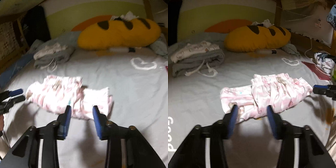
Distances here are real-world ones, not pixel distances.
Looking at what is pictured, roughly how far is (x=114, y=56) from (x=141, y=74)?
19.8cm

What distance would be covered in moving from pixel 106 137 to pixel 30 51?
51.43 inches

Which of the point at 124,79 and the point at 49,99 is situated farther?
the point at 124,79

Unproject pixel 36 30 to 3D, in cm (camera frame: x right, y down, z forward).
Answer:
(-70.9, -82.9, 84.9)

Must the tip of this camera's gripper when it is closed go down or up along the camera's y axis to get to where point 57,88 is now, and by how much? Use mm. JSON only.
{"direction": "up", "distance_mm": 31}

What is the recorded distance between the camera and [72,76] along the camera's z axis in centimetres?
30.9

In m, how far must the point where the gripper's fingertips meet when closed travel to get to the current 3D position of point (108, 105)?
0.05

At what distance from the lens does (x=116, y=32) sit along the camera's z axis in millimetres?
391

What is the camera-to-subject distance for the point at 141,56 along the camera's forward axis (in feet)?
1.09

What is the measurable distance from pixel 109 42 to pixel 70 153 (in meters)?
0.54

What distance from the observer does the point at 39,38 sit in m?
0.96

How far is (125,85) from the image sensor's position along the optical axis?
21.3 centimetres

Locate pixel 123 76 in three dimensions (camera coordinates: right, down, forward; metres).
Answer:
(0.132, -0.027, 0.245)

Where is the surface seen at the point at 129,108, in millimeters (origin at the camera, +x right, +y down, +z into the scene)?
(107, 57, 158)

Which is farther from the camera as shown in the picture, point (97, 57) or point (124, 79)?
point (97, 57)

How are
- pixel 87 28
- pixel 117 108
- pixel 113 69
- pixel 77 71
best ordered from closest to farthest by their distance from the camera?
pixel 117 108 → pixel 113 69 → pixel 77 71 → pixel 87 28

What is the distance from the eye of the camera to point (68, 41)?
730 mm

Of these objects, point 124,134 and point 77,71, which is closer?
point 124,134

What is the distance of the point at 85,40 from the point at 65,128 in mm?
503

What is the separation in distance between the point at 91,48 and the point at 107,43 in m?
0.11

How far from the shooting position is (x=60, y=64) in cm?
45.1

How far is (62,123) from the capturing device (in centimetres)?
7.5

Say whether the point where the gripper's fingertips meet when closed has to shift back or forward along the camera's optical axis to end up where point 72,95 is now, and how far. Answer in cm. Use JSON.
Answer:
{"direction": "forward", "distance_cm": 4.7}

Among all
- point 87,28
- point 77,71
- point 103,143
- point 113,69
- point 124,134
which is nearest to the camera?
point 124,134

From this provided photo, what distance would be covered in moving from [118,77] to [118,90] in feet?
0.20

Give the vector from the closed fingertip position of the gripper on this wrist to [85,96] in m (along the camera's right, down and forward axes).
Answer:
(0.006, -0.012, 0.057)

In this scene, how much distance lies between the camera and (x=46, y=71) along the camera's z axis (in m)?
0.43
